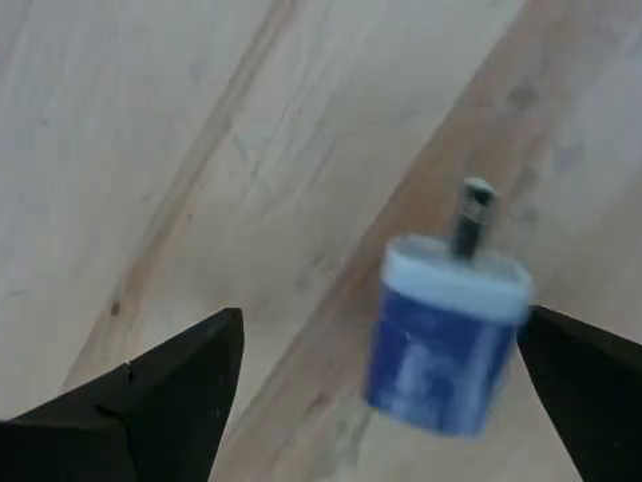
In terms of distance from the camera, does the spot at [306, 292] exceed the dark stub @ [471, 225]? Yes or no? yes
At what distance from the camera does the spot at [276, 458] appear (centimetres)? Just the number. 16.0
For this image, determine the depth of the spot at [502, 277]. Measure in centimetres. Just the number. 10.5
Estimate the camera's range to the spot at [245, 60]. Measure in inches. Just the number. 4.8
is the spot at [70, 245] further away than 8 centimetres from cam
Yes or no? yes
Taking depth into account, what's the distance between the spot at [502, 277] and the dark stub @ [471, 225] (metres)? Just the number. 0.016
